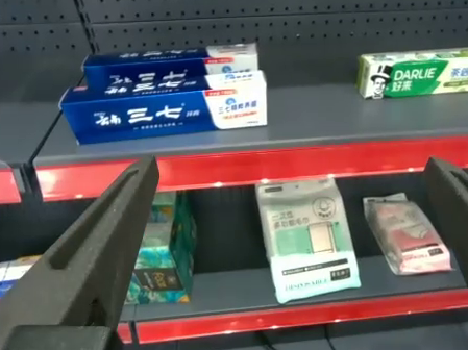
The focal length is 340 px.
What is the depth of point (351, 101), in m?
0.468
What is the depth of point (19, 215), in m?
0.792
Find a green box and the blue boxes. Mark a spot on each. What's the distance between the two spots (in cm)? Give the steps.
Green box: pixel (443, 73), depth ≈ 46.4 cm
Blue boxes: pixel (165, 107), depth ≈ 38.6 cm
Difference in the image plane ≈ 35.9 cm
Depth difference = 46.4 − 38.6 = 7.8 cm
Distance = √(difference in the image plane² + depth difference²) = √(35.9² + 7.8²) = 36.7 cm
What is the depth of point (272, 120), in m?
0.429
